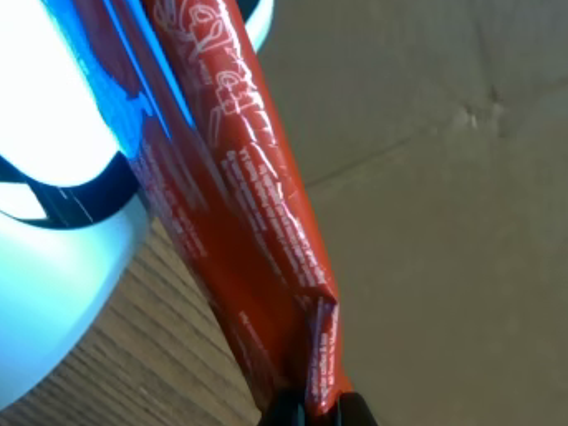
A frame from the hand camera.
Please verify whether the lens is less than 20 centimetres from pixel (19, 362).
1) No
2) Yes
2
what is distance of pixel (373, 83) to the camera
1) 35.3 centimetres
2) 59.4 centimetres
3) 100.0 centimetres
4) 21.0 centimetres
4
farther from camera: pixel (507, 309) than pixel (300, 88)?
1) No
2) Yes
2
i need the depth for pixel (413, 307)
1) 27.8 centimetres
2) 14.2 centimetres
1
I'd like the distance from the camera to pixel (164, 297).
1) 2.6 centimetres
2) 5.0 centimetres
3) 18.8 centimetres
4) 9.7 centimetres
3
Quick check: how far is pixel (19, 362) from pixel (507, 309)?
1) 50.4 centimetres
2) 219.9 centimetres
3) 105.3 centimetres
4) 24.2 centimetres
4
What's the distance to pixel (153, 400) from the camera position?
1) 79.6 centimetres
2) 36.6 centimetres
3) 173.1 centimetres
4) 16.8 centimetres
4
